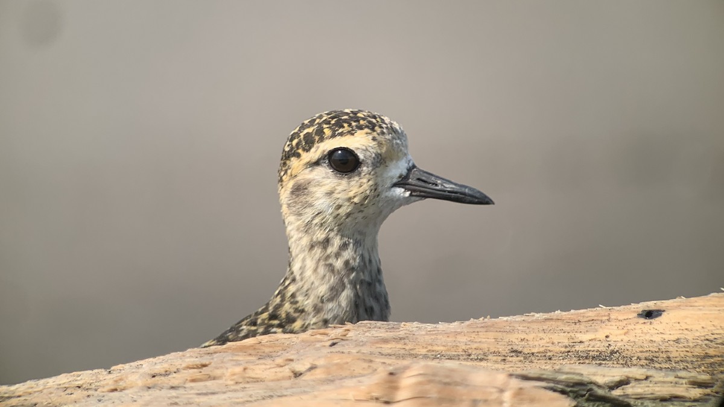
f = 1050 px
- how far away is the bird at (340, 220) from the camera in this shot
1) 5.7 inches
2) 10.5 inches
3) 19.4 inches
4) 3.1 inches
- 2
